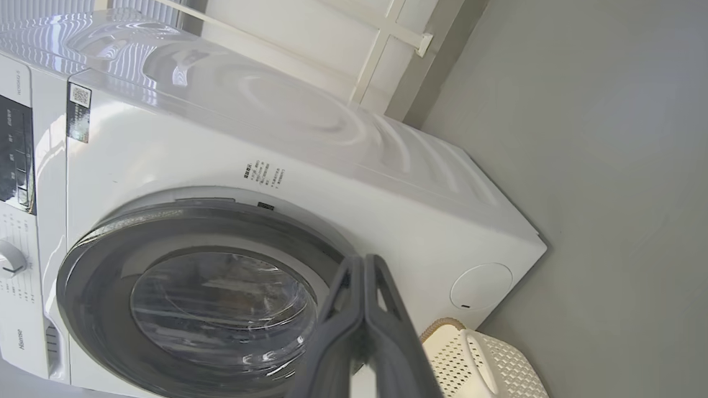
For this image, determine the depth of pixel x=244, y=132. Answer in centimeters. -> approximately 40.5 centimeters
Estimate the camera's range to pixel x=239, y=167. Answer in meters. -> approximately 0.405 meters
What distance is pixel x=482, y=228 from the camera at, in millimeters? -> approximately 484 millimeters
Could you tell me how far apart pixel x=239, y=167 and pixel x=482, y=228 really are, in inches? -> approximately 12.8 inches
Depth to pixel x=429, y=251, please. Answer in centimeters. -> approximately 49.0 centimeters
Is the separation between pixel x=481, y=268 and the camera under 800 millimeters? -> yes
